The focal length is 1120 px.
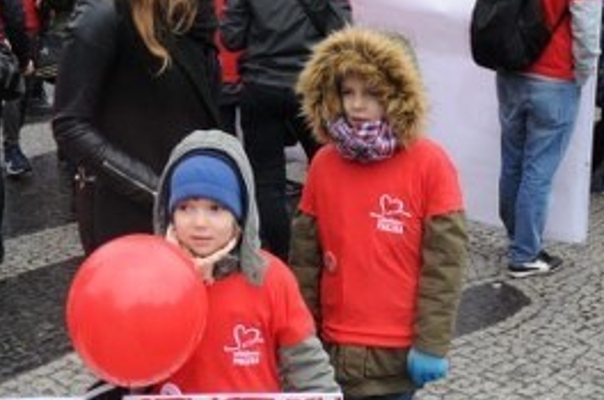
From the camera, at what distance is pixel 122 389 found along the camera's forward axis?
2.55 m

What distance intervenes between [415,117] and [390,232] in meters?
0.32

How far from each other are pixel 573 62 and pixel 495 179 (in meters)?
0.96

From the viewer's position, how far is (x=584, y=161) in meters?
6.03

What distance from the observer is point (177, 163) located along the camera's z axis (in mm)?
2630

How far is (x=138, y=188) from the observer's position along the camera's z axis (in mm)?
2955

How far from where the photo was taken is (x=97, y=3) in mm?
2975

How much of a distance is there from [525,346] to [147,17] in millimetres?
2754

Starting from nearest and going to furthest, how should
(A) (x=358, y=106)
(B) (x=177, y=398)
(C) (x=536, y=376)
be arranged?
1. (B) (x=177, y=398)
2. (A) (x=358, y=106)
3. (C) (x=536, y=376)

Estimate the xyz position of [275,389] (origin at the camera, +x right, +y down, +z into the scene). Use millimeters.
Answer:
(-67, 474, 2776)

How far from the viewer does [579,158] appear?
6027 mm

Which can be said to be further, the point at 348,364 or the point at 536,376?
the point at 536,376

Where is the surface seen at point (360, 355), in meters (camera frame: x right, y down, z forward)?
(0.16, 0.43, 3.06)

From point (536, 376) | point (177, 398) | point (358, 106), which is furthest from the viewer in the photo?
point (536, 376)

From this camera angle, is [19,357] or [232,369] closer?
[232,369]

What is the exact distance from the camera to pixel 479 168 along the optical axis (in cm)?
652

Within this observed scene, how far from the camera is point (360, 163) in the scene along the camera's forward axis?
3110 mm

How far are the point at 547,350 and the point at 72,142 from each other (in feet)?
9.01

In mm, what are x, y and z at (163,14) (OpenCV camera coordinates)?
(-373, -497, 2995)

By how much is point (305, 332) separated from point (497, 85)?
3681 millimetres

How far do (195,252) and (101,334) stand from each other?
0.38 metres

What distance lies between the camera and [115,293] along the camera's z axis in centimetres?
231

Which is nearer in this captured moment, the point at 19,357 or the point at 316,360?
the point at 316,360
